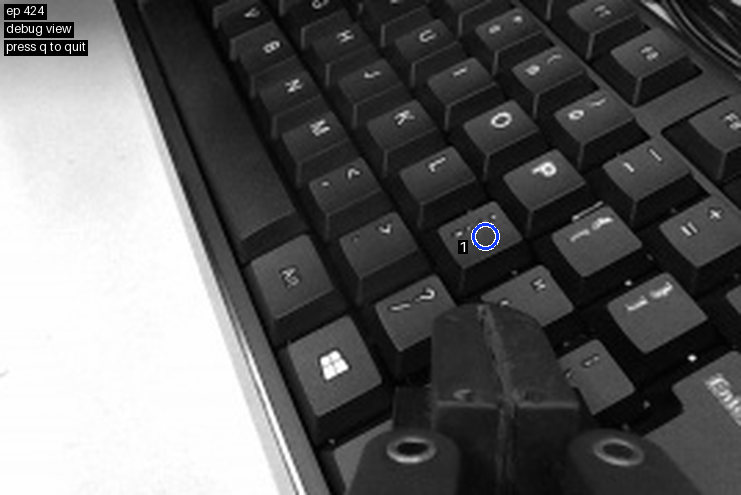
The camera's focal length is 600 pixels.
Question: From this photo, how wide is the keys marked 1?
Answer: 18 millimetres

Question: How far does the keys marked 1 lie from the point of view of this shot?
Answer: 125 millimetres

